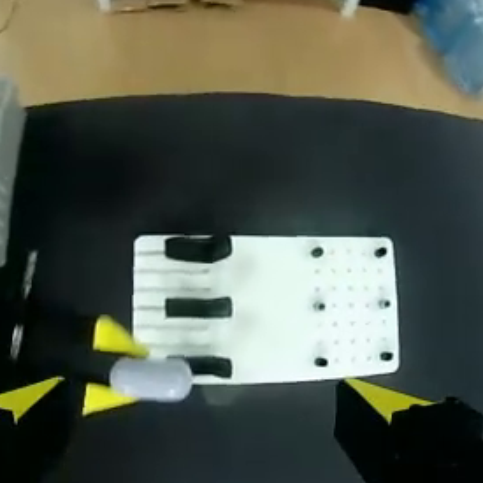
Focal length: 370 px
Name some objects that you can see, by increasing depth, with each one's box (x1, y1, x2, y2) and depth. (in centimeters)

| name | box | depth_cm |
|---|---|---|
| black handle | [183, 357, 232, 379] | 35.4 |
| black handle | [163, 297, 234, 318] | 36.1 |
| black handle | [165, 235, 232, 263] | 37.3 |
| white perforated board | [132, 235, 400, 385] | 38.9 |

